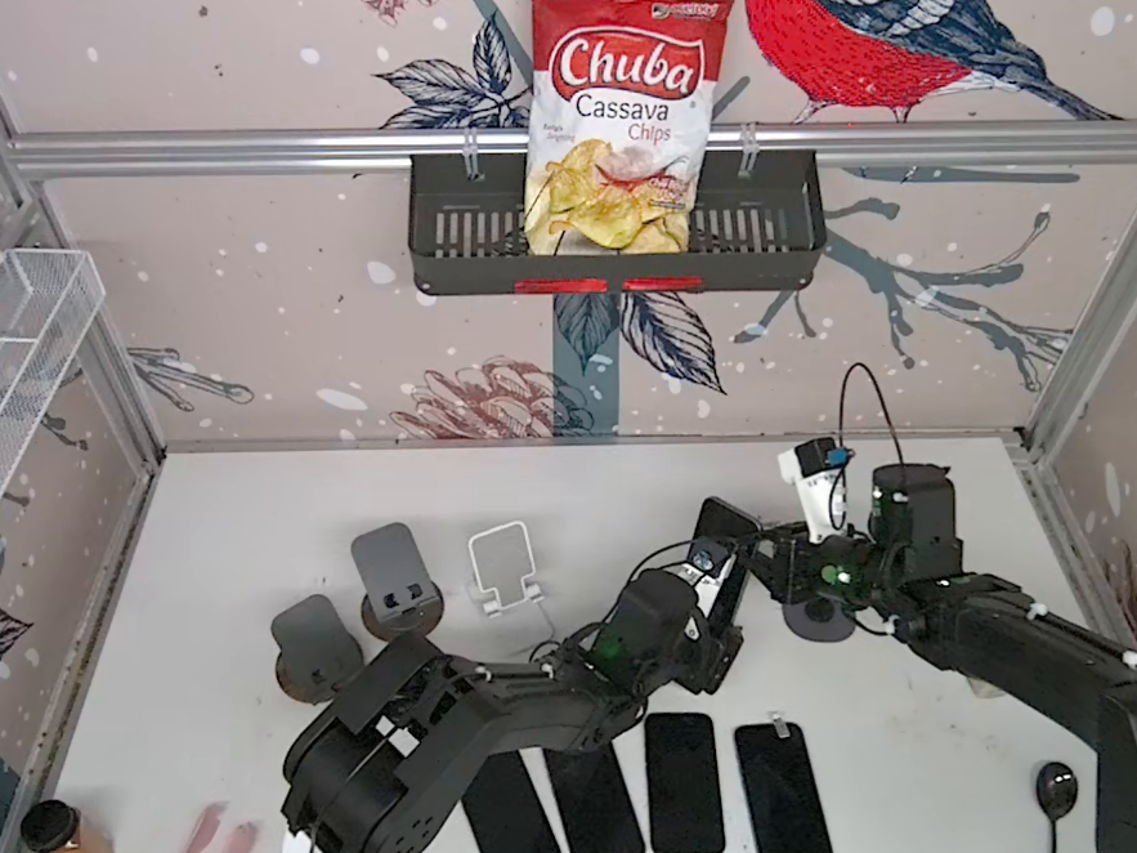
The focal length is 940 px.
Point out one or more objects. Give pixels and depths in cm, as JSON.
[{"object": "purple edged phone on stand", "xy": [599, 824], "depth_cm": 89.6}, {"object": "black phone", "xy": [688, 812], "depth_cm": 90.1}, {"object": "black phone", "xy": [777, 771], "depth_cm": 94.3}, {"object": "wooden round phone stand", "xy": [401, 597], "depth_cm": 101.1}, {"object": "white wire phone stand", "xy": [502, 559], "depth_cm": 99.7}, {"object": "red cassava chips bag", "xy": [612, 168], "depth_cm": 88.0}]
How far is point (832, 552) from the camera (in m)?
0.83
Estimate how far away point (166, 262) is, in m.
1.08
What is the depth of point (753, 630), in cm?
104.7
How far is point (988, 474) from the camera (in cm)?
121.7
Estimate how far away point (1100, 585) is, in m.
1.15
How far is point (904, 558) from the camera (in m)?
0.75
